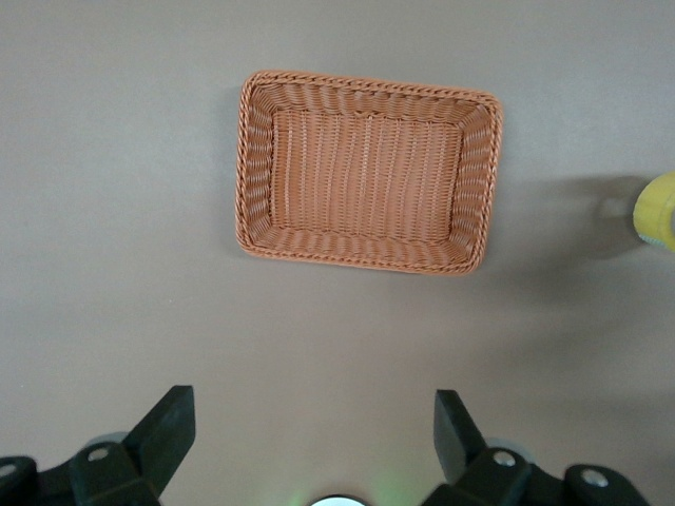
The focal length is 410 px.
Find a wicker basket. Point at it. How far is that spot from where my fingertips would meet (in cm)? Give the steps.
Where the fingertips would meet: pixel (315, 412), depth ≈ 16.4 cm
Wicker basket: pixel (369, 169), depth ≈ 60.4 cm
Ahead = object depth − fingertip depth = 60.4 − 16.4 = 44.0 cm
Right of the fingertips ≈ 5.3 cm
Down from the fingertips ≈ -19.3 cm
Straight-line distance = √(ahead² + right² + down²) = √(44.0² + 5.3² + (-19.3)²) = 48.3 cm
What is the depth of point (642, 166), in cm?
60.1
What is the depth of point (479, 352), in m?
0.659
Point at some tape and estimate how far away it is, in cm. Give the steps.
Location: (656, 211)
Edge pixels: (653, 179), (653, 245)
Apparent span = 245 − 179 = 66 px
Real span ≈ 9.4 cm
Distance = focal length × real span / apparent span = 410 × 9.4 / 66 = 58.4 cm
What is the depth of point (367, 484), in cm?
70.7
